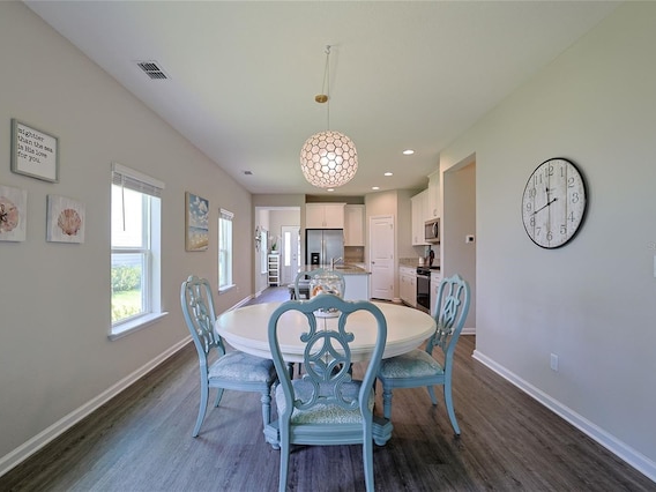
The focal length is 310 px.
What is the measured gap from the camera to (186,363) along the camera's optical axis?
10.4 ft

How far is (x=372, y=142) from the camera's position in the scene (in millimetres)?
3972

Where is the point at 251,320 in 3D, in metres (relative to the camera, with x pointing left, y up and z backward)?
(0.49, -0.48, -1.99)

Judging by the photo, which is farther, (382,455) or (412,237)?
(412,237)

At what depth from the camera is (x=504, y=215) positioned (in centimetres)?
294

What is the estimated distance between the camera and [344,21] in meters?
1.85

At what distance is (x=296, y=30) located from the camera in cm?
191

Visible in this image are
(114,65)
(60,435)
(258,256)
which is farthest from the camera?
(258,256)

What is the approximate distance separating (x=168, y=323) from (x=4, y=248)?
1958 mm

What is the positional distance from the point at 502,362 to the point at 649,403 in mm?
1332

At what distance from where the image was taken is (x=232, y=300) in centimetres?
587

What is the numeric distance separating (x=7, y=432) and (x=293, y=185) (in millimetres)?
5503

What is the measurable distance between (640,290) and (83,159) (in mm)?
3519

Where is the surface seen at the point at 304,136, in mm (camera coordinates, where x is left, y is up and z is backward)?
(288, 1306, -3746)

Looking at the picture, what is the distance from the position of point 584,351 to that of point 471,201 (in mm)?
2631

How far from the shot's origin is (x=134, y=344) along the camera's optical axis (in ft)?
8.96

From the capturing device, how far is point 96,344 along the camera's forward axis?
2261 mm

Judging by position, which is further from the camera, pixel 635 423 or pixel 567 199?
pixel 567 199

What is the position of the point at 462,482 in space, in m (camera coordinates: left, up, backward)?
(-0.68, -1.19, -1.60)

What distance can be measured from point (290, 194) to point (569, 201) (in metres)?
5.96

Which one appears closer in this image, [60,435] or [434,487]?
[434,487]

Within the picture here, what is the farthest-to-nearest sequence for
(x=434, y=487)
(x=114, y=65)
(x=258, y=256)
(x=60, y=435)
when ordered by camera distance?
1. (x=258, y=256)
2. (x=114, y=65)
3. (x=60, y=435)
4. (x=434, y=487)

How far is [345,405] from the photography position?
1.41 metres
